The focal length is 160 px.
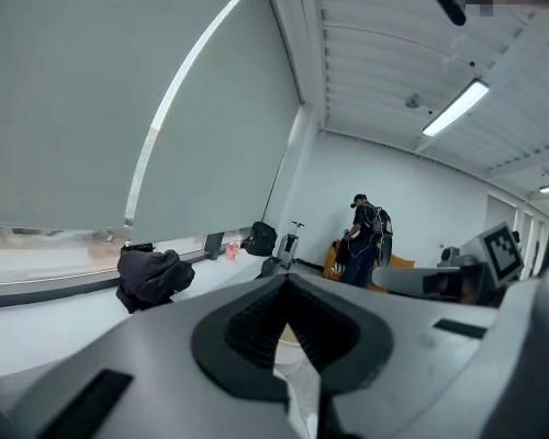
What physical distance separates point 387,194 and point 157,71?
11.362ft

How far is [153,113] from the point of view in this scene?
514 mm

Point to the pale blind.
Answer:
(93, 80)

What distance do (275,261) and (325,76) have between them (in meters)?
2.671

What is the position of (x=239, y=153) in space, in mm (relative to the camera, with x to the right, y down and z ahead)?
(-277, -516, 1216)

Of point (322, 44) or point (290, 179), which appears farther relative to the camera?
point (290, 179)

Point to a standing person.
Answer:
[367, 238]

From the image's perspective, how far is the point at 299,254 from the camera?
3.156m

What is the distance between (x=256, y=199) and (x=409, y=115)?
2.651 meters

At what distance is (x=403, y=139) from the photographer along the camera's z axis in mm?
2454

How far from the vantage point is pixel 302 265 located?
3.120 m

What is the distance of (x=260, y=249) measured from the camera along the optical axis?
193.1 cm

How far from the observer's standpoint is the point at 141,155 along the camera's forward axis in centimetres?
55.0

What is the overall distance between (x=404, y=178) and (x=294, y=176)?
7.438ft

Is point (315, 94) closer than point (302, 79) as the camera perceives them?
No

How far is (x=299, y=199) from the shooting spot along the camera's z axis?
312.7 centimetres

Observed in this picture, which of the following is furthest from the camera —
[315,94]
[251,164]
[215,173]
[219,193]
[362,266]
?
[362,266]

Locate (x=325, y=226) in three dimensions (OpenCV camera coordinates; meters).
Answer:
(0.950, 0.146, 3.023)

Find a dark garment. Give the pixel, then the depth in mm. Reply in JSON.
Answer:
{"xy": [153, 278], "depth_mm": 679}

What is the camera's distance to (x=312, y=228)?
308.1 centimetres
